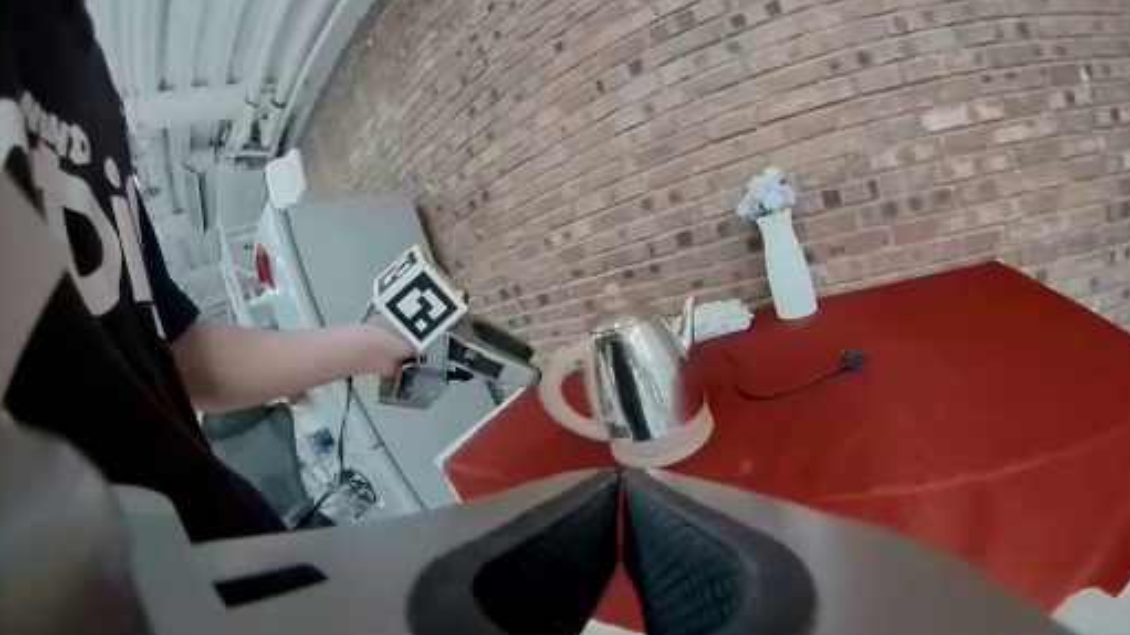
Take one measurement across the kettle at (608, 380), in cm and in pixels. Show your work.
Actual size ≈ 20.3 cm
Endpoints: (538, 391), (689, 368)
Size in pixels = √((689 − 538)² + (391 − 368)²) = 153 px
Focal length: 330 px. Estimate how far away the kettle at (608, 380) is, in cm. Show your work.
Depth = focal length × actual size ÷ size in pixels = 330 × 20.3 ÷ 153 = 43.8 cm
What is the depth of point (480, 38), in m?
0.92
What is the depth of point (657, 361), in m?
0.43
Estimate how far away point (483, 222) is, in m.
1.17
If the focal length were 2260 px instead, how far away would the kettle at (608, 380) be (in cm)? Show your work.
Depth = focal length × actual size ÷ size in pixels = 2260 × 20.3 ÷ 153 = 299.9 cm
